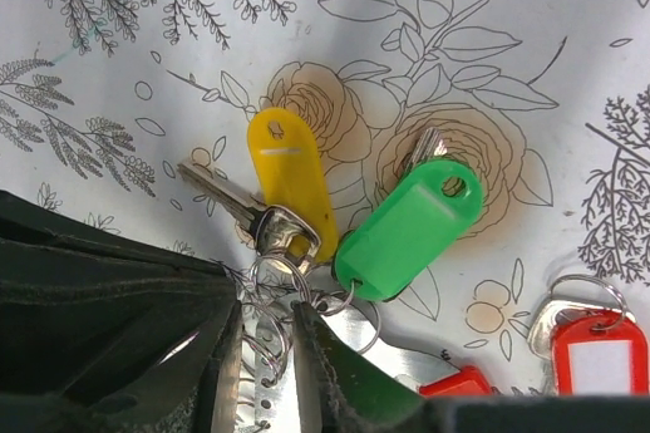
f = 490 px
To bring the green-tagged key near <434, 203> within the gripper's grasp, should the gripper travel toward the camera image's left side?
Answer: no
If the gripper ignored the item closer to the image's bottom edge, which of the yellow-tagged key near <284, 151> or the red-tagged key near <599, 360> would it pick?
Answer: the yellow-tagged key
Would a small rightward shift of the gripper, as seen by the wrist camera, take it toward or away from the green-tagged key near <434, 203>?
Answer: toward
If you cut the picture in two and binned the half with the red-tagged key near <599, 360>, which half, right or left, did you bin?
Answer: right
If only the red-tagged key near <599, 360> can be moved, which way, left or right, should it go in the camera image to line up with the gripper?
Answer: left
